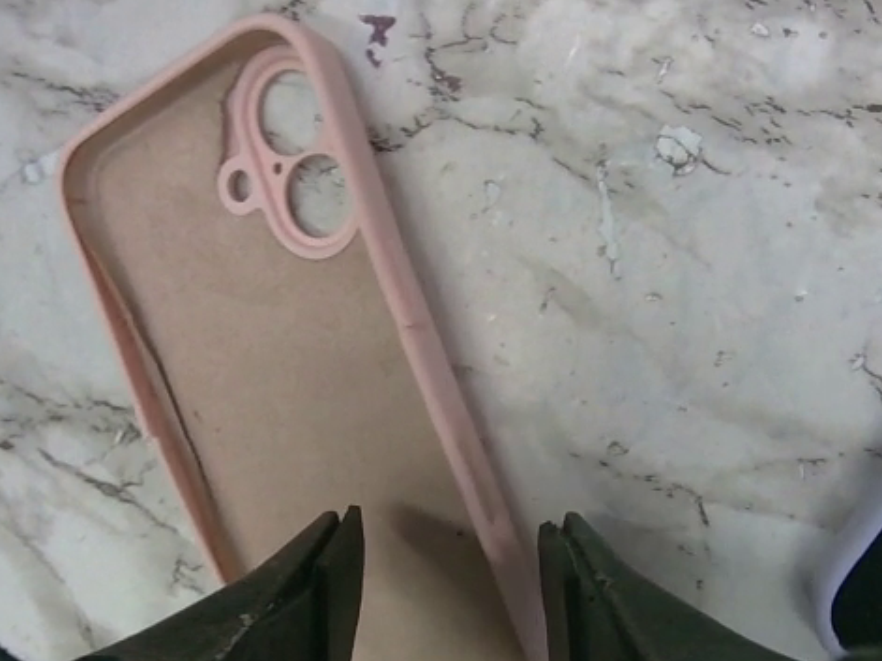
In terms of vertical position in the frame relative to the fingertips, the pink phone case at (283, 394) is further up.
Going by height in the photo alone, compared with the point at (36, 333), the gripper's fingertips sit lower.
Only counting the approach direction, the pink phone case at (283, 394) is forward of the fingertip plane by 3.5 centimeters.
